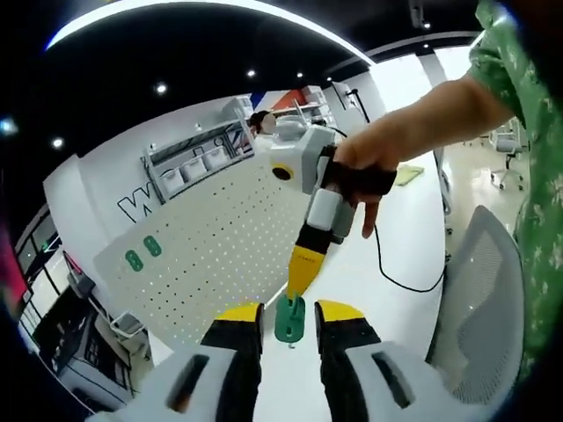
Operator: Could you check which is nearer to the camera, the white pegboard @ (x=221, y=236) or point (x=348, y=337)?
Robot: point (x=348, y=337)
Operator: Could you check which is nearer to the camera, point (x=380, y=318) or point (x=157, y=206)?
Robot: point (x=380, y=318)
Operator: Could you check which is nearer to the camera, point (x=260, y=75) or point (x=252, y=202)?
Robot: point (x=252, y=202)
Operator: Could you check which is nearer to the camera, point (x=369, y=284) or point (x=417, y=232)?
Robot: point (x=369, y=284)
